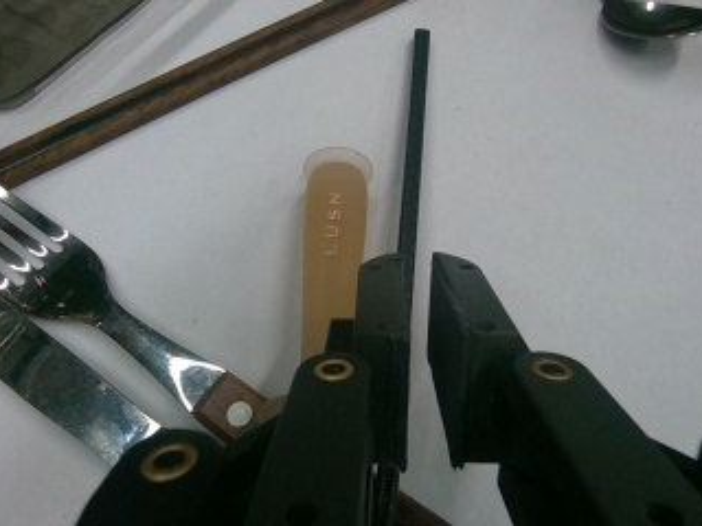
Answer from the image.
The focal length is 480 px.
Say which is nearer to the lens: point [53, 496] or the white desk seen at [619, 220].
Should be point [53, 496].
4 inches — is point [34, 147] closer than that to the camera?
No.
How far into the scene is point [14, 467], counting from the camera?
It's about 4.6 inches away.
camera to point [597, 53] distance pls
Approximately 7.4 inches.
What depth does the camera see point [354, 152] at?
About 6.4 inches.
